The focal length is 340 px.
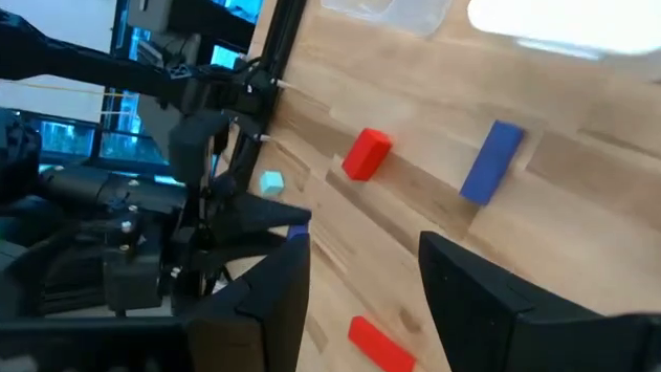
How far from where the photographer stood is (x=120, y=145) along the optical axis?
122.74 inches

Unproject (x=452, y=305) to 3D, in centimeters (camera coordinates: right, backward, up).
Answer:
(2.9, -8.1, -2.9)

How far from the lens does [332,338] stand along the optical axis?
0.460 m

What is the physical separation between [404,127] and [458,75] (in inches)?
3.16

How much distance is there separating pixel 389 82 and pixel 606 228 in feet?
0.901

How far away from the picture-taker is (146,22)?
37.13 inches

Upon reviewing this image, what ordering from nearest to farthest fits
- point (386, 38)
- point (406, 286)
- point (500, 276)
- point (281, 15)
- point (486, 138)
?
1. point (500, 276)
2. point (486, 138)
3. point (406, 286)
4. point (386, 38)
5. point (281, 15)

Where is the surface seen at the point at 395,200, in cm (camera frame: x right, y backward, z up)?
(7.7, -39.9, -1.7)

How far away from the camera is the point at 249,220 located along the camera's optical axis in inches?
11.20

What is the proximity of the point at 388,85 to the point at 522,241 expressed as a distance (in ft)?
0.789

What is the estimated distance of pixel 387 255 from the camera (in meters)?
0.401

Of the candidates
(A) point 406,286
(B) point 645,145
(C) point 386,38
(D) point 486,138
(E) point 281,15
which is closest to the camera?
(B) point 645,145

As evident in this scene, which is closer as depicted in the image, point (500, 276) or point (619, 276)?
point (500, 276)

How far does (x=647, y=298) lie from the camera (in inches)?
8.81

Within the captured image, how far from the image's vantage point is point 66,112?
2.549m

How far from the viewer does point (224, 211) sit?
0.926 ft

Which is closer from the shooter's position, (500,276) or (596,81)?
(500,276)

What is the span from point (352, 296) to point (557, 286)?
0.790 ft

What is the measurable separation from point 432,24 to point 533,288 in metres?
0.373

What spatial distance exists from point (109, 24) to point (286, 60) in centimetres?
259.6

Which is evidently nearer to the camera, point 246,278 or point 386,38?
point 246,278

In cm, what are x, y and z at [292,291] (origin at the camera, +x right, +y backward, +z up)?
(-0.9, -8.0, -2.5)

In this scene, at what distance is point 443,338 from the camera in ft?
0.287
